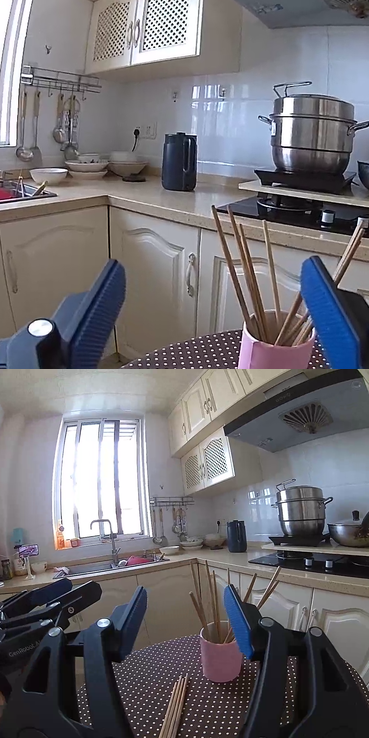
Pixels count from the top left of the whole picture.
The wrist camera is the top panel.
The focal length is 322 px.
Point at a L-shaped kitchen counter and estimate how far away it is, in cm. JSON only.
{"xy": [131, 200], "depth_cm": 103.1}
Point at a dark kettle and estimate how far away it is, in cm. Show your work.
Position in the image: (179, 161)
Edges: (162, 161), (196, 162)
Span in pixels = √((196 - 162)² + (162 - 161)²) = 34 px
Real span ≈ 13.6 cm
Distance from the camera = focal length · real span / span in pixels = 322 · 13.6 / 34 = 128.8 cm
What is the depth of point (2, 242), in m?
0.761
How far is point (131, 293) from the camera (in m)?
1.098
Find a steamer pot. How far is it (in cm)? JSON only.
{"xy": [314, 135], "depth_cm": 90.2}
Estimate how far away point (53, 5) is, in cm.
130.5
